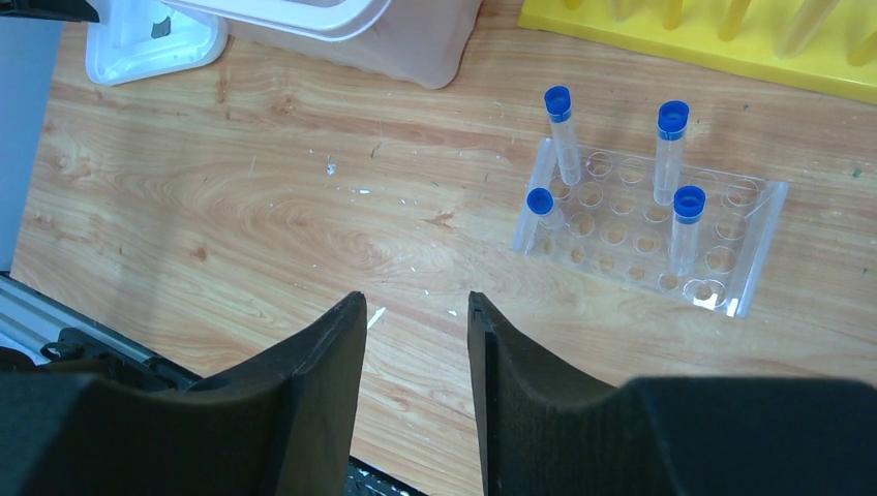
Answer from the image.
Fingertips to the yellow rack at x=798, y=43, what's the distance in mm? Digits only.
254
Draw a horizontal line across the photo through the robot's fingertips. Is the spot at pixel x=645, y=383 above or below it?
below
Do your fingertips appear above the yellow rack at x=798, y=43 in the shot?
no
